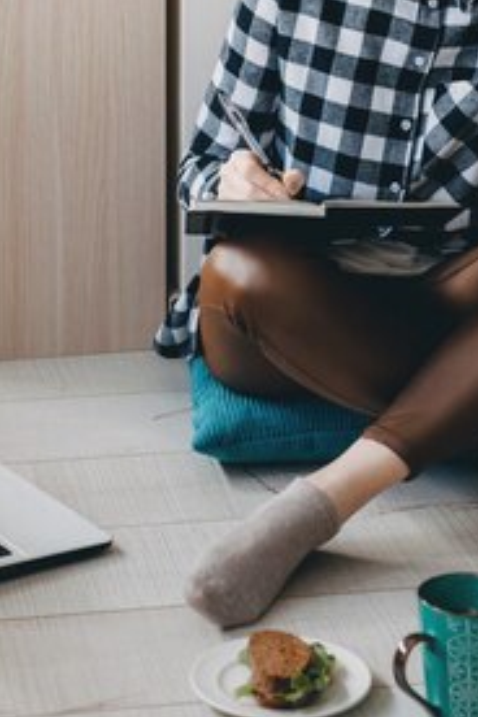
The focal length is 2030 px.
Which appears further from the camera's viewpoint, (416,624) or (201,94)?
(201,94)

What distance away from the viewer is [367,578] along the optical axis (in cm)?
243

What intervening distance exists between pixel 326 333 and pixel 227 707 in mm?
581

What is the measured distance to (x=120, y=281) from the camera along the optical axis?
3.13 metres

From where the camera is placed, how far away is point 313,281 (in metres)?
2.53

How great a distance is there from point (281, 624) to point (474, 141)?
72 centimetres

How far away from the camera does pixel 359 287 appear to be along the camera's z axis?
258cm

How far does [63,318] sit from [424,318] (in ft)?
2.32

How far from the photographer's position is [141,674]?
221 cm

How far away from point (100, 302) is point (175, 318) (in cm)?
33

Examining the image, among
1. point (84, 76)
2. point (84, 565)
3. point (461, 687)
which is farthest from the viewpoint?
point (84, 76)

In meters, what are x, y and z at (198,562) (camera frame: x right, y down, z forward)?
(-0.05, 0.23, 2.33)

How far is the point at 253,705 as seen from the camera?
6.96 feet

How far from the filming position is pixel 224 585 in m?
2.30

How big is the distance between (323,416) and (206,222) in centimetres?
34

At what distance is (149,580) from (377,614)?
0.27m

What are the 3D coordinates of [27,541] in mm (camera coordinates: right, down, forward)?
(-255, 220, 2467)

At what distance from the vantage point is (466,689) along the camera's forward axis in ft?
6.76

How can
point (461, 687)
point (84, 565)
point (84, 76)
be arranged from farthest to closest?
point (84, 76) → point (84, 565) → point (461, 687)

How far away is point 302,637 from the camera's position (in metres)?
2.26

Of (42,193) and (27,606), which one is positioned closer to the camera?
(27,606)

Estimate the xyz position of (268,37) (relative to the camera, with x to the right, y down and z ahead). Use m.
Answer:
(0.04, -0.43, 2.71)
